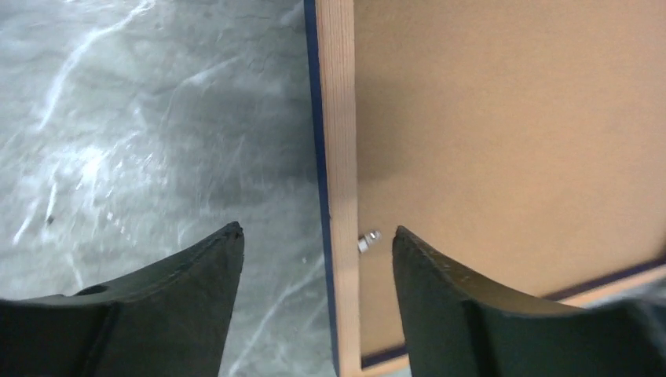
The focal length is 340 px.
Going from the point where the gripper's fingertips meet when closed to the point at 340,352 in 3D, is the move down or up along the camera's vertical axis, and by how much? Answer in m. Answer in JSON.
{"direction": "down", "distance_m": 0.089}

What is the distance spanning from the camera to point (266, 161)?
6.44 inches

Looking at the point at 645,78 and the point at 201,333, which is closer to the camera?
the point at 201,333

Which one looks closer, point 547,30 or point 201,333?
point 201,333

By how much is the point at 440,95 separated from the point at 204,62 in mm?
109

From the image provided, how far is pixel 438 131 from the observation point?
6.87 inches

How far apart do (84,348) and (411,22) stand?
0.501ft

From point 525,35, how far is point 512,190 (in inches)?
3.60

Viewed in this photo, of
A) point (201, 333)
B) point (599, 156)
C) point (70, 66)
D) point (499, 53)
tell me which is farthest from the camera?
point (599, 156)

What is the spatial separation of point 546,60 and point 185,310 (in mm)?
199

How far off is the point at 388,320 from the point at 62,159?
0.677 ft

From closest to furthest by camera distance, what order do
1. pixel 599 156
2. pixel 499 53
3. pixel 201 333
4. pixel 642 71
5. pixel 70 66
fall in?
pixel 201 333 < pixel 70 66 < pixel 499 53 < pixel 642 71 < pixel 599 156

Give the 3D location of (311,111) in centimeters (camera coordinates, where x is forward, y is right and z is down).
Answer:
(15.9, -1.0, -3.7)

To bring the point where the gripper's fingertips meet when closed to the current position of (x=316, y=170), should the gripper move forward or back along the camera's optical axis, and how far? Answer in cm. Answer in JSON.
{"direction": "forward", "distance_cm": 2.5}

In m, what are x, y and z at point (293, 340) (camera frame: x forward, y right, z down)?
(0.230, -0.026, 0.102)

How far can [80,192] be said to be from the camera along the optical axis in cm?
14.5

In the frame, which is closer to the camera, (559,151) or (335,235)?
(335,235)

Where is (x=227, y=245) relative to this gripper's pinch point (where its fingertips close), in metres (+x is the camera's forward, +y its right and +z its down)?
(-0.029, -0.031, 0.002)

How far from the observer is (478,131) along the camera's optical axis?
0.598 ft

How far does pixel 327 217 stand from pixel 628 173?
8.97 inches

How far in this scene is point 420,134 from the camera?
0.17m

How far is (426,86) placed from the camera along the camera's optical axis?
161mm

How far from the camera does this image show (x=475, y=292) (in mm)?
77

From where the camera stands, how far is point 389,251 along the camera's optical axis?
205 millimetres

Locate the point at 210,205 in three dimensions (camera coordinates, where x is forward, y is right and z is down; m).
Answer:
(0.166, -0.060, 0.007)

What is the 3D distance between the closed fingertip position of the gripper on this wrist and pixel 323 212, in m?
0.04

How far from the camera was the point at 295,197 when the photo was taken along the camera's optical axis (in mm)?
178
